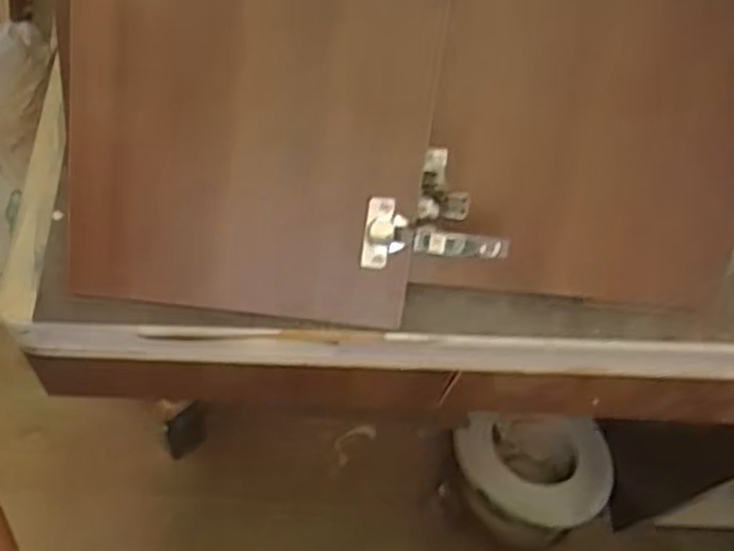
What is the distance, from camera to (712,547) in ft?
4.726

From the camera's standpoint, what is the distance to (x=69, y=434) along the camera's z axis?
136.2cm

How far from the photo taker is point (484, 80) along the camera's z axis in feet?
2.168

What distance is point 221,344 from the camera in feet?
2.285

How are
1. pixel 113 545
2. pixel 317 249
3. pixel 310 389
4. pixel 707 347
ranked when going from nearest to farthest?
1. pixel 317 249
2. pixel 707 347
3. pixel 310 389
4. pixel 113 545

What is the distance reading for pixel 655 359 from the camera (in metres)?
0.750

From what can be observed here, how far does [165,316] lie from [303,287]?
0.132m

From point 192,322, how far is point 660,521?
1082 mm

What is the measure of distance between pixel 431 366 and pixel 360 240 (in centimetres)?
17.6

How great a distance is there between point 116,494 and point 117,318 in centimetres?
84.9

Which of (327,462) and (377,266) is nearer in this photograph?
(377,266)

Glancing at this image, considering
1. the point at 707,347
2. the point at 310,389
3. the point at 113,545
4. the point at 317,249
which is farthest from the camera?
the point at 113,545

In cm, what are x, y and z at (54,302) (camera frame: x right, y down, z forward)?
(-29.2, 2.6, 62.9)

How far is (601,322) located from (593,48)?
0.813 feet

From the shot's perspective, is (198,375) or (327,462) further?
(327,462)

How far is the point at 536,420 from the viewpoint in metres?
1.490

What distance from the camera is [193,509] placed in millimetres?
1364

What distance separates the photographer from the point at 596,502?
4.624ft

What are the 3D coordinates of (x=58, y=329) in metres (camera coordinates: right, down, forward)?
(-0.295, 0.052, 0.645)

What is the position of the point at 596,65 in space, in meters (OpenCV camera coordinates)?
(0.198, -0.190, 0.681)

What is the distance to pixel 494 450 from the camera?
4.815 feet

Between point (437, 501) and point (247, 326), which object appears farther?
point (437, 501)

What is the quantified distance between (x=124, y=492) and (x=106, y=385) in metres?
0.661
